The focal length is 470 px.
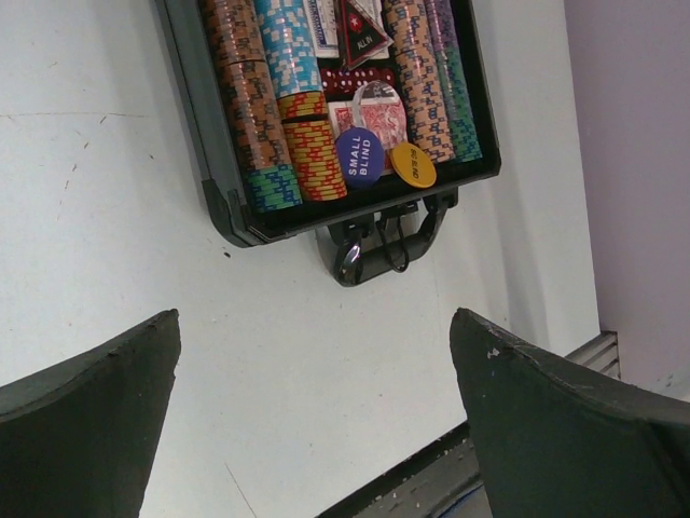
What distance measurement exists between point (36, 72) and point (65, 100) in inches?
0.76

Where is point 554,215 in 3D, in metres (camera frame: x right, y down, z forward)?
(0.305, -0.064, 0.694)

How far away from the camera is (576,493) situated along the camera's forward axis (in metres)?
0.078

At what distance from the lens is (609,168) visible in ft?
2.598

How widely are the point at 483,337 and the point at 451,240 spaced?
0.399 meters

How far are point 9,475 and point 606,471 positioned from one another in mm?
88

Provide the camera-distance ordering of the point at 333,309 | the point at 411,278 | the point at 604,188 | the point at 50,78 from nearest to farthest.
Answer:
the point at 50,78 < the point at 333,309 < the point at 411,278 < the point at 604,188

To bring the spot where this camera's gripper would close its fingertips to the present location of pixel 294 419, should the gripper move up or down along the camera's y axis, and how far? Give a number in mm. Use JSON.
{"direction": "down", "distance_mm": 104}

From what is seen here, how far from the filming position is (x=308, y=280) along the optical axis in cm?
37.2

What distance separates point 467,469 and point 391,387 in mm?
157

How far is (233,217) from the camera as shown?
284 mm

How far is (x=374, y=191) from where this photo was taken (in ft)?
1.215

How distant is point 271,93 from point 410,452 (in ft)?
1.139

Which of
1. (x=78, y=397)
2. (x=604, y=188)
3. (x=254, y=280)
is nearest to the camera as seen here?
(x=78, y=397)

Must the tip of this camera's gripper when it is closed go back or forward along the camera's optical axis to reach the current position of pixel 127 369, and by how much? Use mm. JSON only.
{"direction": "back", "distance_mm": 45}

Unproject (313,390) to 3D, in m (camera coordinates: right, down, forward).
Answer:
(-0.026, 0.105, 0.370)

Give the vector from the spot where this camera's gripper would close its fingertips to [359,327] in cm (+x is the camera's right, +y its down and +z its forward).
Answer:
(2.2, 4.1, 26.0)

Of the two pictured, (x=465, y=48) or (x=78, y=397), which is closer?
(x=78, y=397)

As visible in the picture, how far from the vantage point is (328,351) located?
382mm

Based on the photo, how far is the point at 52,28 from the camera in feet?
0.828

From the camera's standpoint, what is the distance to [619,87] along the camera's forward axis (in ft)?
2.503

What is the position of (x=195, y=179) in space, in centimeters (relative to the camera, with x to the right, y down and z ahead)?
(-10.1, -5.4, 30.8)

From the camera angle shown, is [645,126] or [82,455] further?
[645,126]

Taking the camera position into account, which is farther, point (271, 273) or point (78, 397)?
point (271, 273)

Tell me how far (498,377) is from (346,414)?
1.001ft

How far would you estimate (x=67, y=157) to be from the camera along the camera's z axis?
25.5 cm

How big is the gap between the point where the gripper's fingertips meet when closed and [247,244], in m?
0.159
